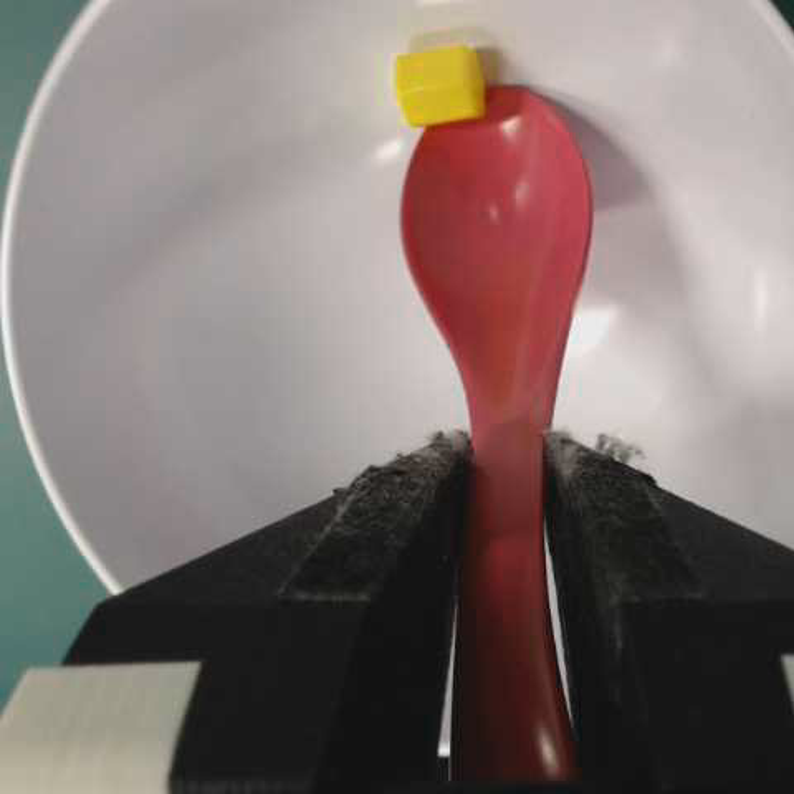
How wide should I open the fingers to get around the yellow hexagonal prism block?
Approx. 1.7 cm

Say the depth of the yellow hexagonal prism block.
Approx. 19.1 cm

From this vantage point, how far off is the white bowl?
Approx. 22.1 cm

